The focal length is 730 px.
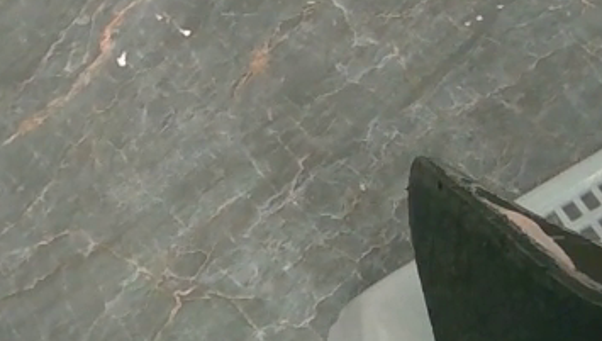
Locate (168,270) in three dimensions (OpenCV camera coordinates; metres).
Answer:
(-0.079, 0.059, 0.437)

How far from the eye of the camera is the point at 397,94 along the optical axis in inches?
17.29

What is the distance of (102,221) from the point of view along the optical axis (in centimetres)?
45.4

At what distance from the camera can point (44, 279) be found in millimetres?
450

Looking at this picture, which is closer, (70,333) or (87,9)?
(70,333)

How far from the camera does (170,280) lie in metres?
0.435

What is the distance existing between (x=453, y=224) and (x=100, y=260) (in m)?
0.355

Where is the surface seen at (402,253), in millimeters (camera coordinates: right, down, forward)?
(53, 44, 416)

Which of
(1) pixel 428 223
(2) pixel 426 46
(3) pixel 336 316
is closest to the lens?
(1) pixel 428 223

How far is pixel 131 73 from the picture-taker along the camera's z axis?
47.9cm

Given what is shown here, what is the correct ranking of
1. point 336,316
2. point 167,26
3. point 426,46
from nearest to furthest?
point 336,316
point 426,46
point 167,26

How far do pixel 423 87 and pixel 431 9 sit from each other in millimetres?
50

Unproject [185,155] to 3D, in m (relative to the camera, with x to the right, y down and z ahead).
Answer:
(-0.073, -0.010, 0.456)

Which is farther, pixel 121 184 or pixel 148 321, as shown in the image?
pixel 121 184

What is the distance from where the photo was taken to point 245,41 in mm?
468

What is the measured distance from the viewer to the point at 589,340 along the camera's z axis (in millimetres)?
87

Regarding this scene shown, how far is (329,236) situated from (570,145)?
0.138 m

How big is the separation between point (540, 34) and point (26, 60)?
338 millimetres

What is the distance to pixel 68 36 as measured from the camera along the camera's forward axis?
1.632ft

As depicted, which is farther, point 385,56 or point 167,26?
point 167,26

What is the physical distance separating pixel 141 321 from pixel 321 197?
127 millimetres

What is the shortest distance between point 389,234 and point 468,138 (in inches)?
2.75

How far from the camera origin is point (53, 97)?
48.6cm
